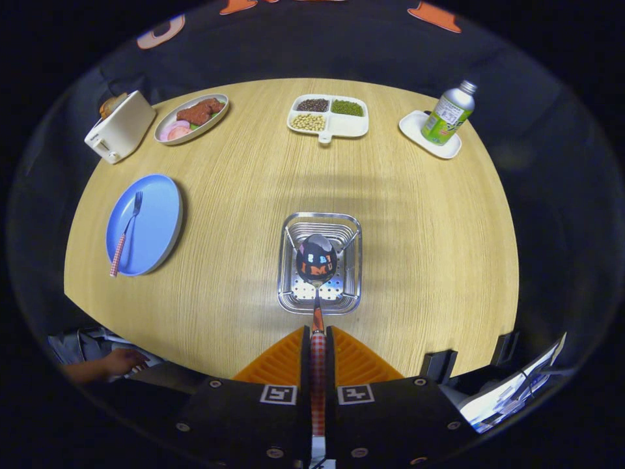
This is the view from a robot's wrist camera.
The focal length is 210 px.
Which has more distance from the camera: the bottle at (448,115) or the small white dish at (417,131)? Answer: The small white dish lies farther out.
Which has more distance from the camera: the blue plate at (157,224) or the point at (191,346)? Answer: The blue plate at (157,224) lies farther out.
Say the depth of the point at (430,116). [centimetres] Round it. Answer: About 31 centimetres.
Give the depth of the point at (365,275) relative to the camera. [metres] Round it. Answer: About 0.29 metres from the camera.
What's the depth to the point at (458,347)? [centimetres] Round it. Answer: 25 centimetres.
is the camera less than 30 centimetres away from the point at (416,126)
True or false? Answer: False
